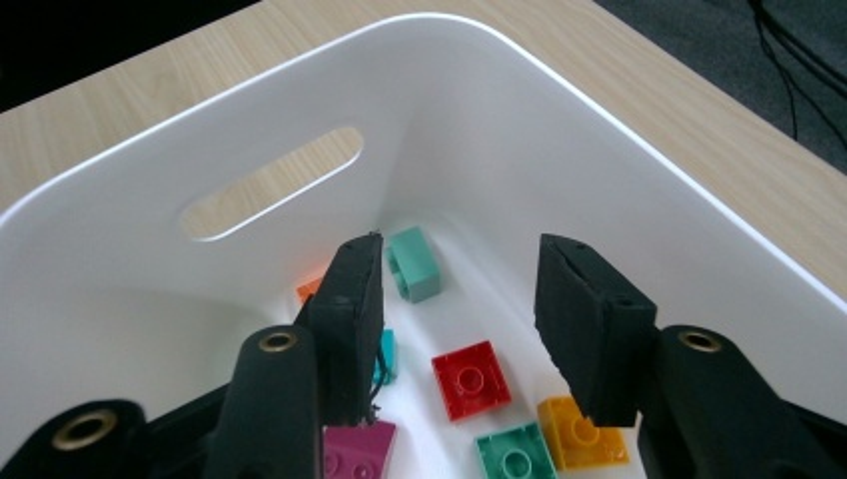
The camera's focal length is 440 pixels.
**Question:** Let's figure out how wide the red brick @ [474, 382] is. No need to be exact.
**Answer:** 31 mm

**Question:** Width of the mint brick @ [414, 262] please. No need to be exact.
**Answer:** 27 mm

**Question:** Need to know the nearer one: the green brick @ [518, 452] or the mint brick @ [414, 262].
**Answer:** the green brick

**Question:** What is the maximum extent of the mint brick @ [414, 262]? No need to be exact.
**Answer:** 40 mm

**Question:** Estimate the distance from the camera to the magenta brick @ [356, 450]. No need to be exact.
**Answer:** 195 mm

